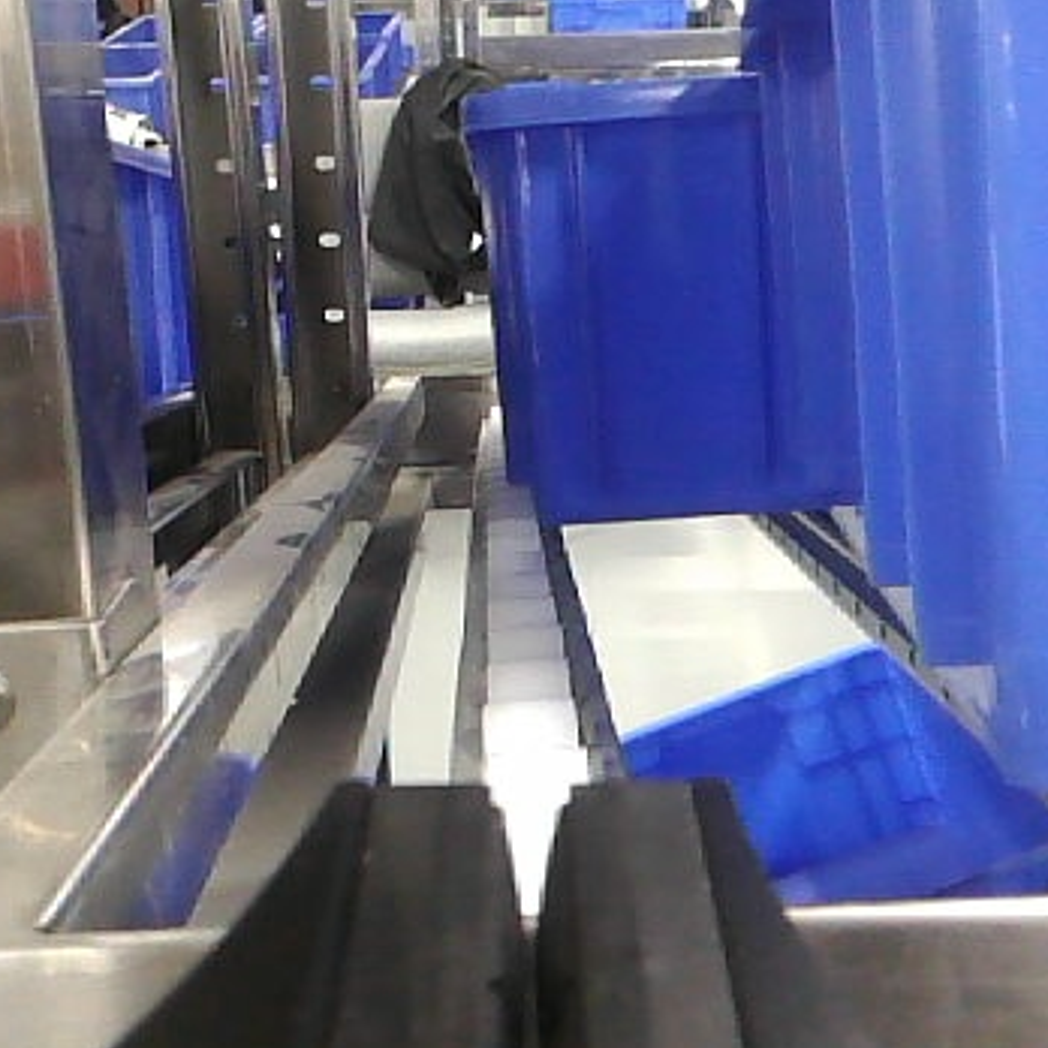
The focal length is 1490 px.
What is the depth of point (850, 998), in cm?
21.2
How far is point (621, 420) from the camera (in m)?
0.594
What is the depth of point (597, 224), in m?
0.576
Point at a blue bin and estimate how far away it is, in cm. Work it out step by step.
Position in the image: (676, 377)
Endpoints: (644, 81), (687, 513)
Apparent span = sqrt((687 - 644)^2 + (513 - 81)^2) = 434 px
Physical span ≈ 17.1 cm
Distance = focal length * physical span / apparent span = 1490 * 17.1 / 434 = 58.7 cm
